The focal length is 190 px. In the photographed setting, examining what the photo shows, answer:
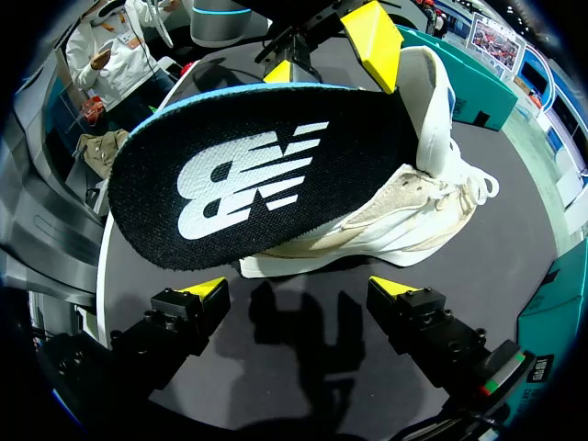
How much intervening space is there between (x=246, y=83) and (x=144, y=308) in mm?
455

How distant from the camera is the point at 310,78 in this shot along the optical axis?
0.273ft

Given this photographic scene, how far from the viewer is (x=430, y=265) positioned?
0.167 meters

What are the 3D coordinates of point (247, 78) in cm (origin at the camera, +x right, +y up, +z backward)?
(-11.9, 31.3, -37.1)

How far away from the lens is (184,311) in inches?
2.33

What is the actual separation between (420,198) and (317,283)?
0.380 ft

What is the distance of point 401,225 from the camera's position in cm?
11.4

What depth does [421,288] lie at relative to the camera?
0.158m

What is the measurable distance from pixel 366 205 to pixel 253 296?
135 millimetres

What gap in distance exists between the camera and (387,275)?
0.168m

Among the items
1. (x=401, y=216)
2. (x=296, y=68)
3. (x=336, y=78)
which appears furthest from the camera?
(x=336, y=78)

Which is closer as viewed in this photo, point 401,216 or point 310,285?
point 401,216

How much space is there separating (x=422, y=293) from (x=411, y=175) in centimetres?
5.9

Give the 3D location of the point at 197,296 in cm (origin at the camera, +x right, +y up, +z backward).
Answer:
(-4.4, -3.7, -7.1)

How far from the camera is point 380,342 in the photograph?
0.138 m

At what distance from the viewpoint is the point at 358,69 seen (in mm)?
379

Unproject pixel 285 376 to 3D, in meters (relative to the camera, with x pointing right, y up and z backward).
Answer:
(-0.012, -0.150, -0.129)

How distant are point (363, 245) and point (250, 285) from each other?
11.3cm

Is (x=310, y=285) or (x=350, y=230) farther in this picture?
(x=310, y=285)

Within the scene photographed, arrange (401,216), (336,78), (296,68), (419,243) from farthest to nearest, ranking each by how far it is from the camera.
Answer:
(336,78) > (419,243) > (401,216) > (296,68)

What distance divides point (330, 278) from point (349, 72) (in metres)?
0.450

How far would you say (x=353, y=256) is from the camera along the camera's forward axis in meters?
0.179
